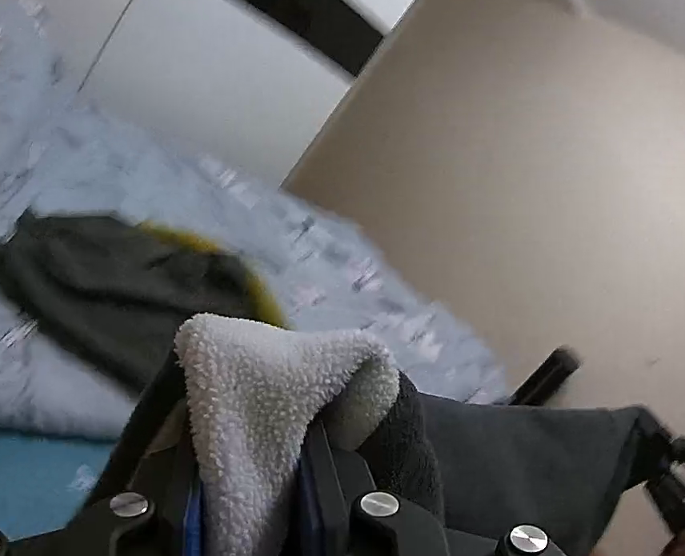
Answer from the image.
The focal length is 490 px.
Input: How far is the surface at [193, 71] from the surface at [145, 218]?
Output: 0.90m
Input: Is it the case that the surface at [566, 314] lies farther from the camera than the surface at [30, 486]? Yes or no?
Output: yes
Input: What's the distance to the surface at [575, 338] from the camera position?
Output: 2.25m
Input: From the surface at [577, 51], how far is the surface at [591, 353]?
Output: 1.74m
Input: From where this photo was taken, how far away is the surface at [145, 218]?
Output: 0.92m
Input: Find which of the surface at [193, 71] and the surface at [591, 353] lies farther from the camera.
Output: the surface at [591, 353]
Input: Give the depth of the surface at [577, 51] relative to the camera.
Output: 2.54m
